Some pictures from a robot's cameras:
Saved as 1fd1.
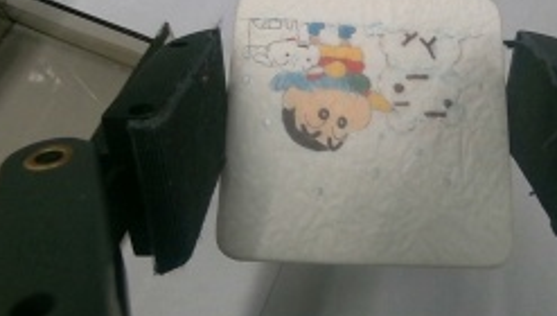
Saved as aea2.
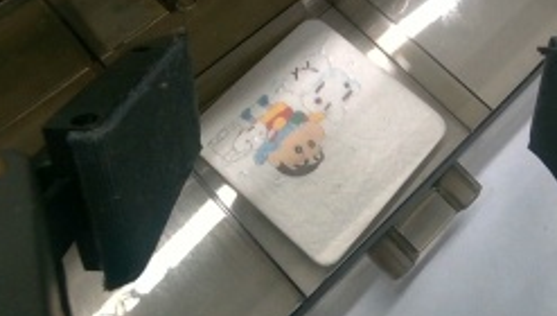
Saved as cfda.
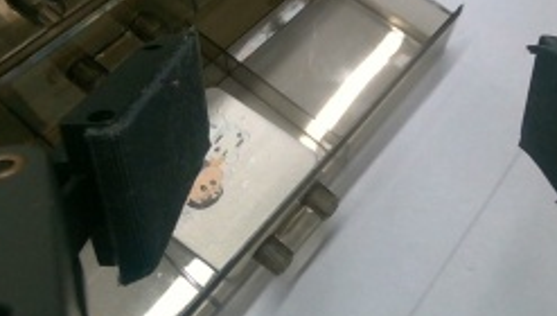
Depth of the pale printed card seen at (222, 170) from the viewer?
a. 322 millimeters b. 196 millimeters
b
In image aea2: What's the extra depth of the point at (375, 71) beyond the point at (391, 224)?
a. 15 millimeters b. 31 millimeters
b
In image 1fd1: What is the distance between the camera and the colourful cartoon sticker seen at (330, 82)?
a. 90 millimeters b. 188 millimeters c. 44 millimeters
a
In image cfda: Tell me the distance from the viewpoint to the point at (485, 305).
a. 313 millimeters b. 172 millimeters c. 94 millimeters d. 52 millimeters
b
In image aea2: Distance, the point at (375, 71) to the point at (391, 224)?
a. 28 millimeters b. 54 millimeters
b
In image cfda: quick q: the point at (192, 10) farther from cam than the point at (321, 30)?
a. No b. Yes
a
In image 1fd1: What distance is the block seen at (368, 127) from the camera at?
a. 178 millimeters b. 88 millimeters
b
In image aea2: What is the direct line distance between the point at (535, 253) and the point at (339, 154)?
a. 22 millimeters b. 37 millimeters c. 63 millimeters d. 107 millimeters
c
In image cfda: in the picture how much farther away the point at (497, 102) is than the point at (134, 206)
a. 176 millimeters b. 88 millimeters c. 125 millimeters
c
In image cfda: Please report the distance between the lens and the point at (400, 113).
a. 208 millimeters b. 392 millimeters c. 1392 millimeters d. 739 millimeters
a
